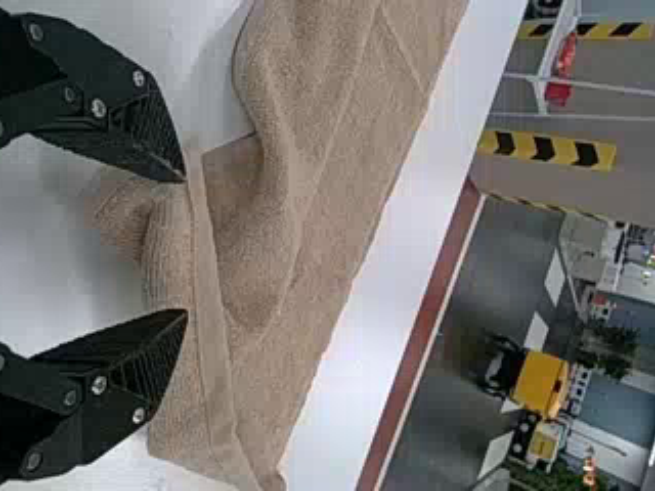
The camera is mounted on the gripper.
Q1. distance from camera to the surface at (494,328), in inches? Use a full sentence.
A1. The surface at (494,328) sits 177.1 in from the camera.

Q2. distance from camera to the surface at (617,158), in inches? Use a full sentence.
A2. The surface at (617,158) sits 75.1 in from the camera.

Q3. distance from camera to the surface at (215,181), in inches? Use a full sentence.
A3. The surface at (215,181) sits 10.8 in from the camera.

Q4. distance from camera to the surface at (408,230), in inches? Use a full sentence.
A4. The surface at (408,230) sits 18.8 in from the camera.

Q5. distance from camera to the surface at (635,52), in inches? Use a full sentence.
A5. The surface at (635,52) sits 77.4 in from the camera.

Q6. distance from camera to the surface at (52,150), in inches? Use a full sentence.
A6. The surface at (52,150) sits 8.3 in from the camera.

